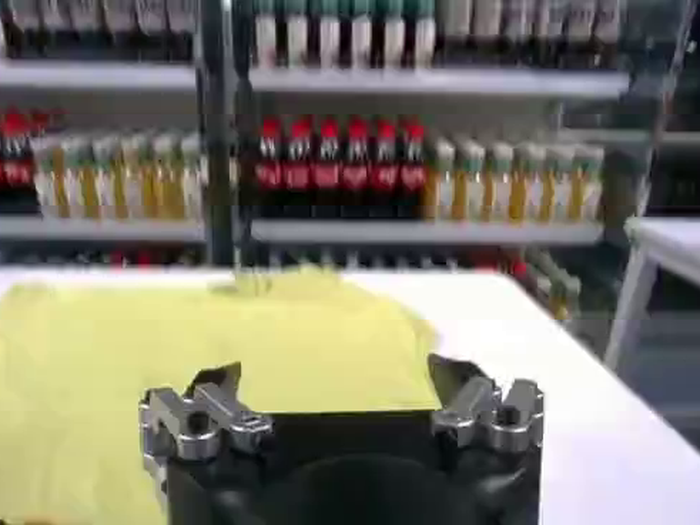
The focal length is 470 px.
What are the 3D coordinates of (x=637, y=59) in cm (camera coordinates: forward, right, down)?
(111.9, 66.1, -46.6)

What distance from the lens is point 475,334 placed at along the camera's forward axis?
1.490 feet

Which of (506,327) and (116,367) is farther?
(506,327)

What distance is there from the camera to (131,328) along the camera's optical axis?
42.0cm

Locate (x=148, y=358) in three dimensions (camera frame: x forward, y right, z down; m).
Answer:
(0.382, -0.167, 0.080)

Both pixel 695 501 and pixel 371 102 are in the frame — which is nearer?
pixel 695 501

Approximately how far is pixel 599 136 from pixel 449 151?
0.38 m

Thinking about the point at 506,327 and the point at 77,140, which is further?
the point at 77,140

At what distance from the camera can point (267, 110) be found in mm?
1110

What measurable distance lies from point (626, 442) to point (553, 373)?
79 mm

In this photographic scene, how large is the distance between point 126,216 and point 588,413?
102.5 centimetres

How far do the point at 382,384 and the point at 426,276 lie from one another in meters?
0.21

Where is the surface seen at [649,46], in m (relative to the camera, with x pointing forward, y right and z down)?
(1.083, 0.664, -0.479)

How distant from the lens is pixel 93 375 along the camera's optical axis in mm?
358

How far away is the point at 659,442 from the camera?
0.34 metres

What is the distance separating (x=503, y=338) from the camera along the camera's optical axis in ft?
1.48

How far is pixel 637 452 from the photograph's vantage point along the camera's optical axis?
33.0 centimetres

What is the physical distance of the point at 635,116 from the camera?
3.642ft

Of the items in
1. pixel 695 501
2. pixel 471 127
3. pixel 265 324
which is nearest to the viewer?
pixel 695 501

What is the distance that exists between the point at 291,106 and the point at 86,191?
509 millimetres

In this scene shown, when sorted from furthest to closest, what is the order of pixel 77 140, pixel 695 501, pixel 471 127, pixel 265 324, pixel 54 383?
pixel 471 127
pixel 77 140
pixel 265 324
pixel 54 383
pixel 695 501

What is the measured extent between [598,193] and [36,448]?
1227 millimetres

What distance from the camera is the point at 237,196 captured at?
3.547ft
